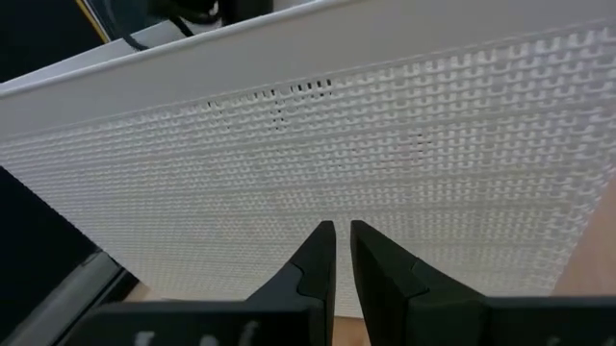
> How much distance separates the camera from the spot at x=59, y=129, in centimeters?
17 cm.
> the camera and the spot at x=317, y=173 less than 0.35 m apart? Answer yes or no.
Yes.
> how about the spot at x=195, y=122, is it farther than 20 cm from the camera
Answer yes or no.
No.
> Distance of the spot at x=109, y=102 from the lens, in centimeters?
Depth: 15 cm.
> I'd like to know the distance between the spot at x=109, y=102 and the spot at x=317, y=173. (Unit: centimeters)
I'd say 11 cm.
